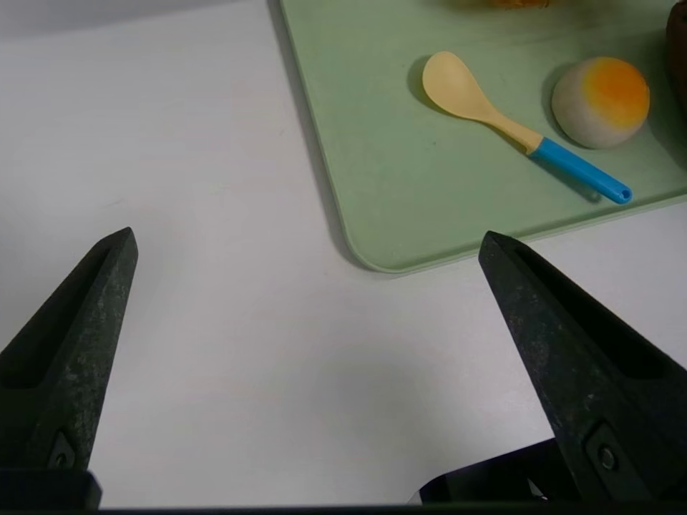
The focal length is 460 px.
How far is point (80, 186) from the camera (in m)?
0.316
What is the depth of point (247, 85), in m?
0.336
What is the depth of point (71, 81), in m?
0.325
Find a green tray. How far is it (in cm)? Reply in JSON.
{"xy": [434, 181], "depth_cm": 33.7}
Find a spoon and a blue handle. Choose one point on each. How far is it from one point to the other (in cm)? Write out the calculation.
Spoon: at (449, 83), depth: about 33.9 cm
Blue handle: at (551, 152), depth: about 33.2 cm
Difference in the image plane: about 8.9 cm
Depth difference = 33.9 - 33.2 = 0.7 cm
Total distance = sqrt(difference in the image plane^2 + depth difference^2) = sqrt(8.9^2 + 0.7^2) = 8.9 cm
